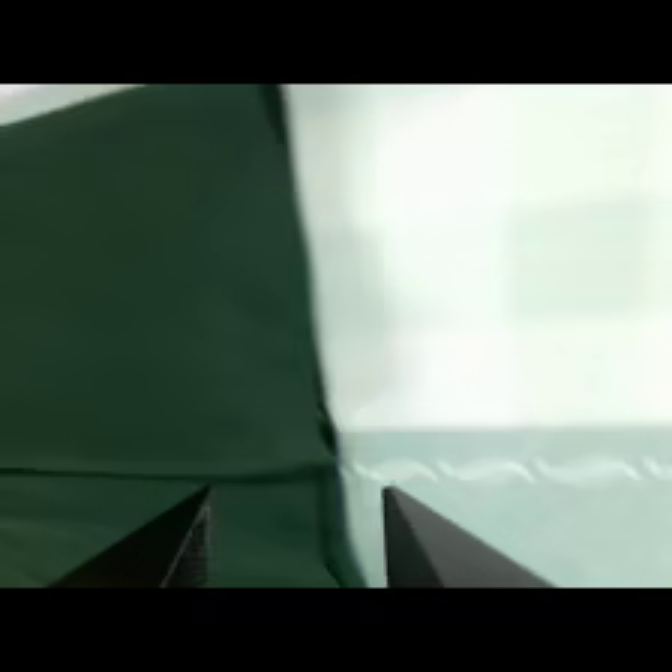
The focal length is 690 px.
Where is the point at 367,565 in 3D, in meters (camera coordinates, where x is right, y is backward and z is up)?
(0.034, -0.312, -0.087)

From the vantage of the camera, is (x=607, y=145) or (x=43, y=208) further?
(x=43, y=208)

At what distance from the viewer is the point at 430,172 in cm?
22.7

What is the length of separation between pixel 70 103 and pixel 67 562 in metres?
0.248

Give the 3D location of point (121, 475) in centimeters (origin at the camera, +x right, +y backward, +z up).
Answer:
(-8.4, -34.1, -5.1)

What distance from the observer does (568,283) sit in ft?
0.746

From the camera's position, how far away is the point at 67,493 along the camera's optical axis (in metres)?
0.359

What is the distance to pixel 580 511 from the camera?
263 millimetres

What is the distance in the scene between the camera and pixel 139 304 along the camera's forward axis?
0.293 metres

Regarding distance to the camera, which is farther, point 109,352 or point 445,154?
point 109,352

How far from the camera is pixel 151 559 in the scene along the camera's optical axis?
0.141 metres

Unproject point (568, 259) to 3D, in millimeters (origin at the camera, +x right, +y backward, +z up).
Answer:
(90, -224, 37)

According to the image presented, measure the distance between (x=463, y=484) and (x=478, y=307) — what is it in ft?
0.250

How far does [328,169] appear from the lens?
0.239m

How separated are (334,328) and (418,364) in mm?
35

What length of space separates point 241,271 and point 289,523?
12.1 centimetres

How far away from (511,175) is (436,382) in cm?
8.0

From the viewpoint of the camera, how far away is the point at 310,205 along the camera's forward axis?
0.812 ft

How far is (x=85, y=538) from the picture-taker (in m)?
0.374

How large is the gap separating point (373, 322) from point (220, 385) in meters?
0.076
